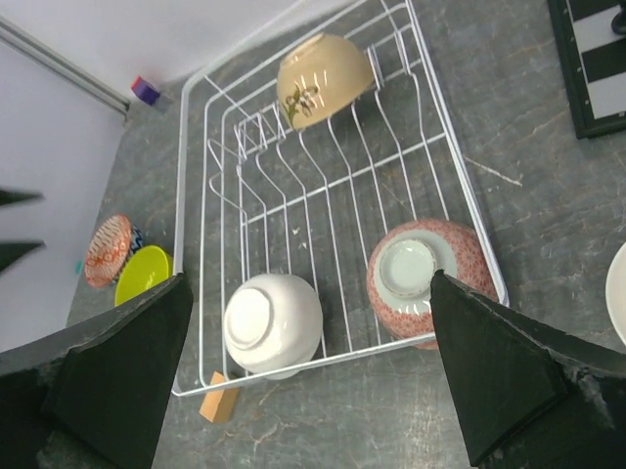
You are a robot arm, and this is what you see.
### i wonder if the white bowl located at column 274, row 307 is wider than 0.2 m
no

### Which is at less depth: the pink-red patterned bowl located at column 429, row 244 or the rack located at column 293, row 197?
pink-red patterned bowl

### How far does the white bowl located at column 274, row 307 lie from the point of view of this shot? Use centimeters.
40.2

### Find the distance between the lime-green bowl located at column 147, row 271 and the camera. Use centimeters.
62.0

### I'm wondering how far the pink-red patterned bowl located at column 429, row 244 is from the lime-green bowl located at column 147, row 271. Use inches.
17.5

